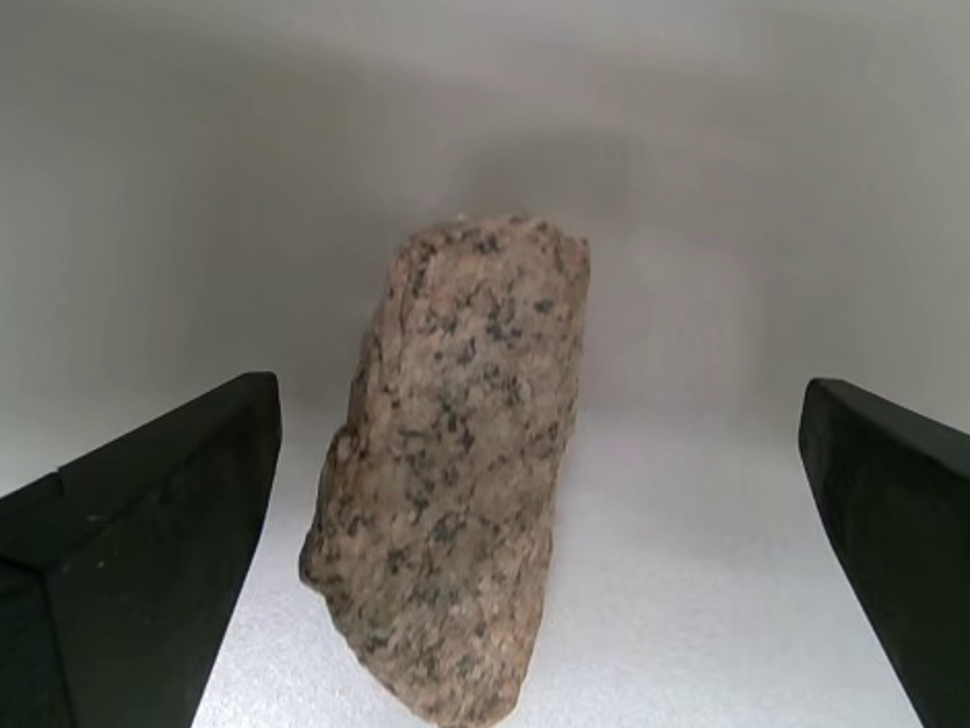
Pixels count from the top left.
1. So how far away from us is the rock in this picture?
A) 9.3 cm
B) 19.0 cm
A) 9.3 cm
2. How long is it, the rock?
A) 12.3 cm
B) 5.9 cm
B) 5.9 cm
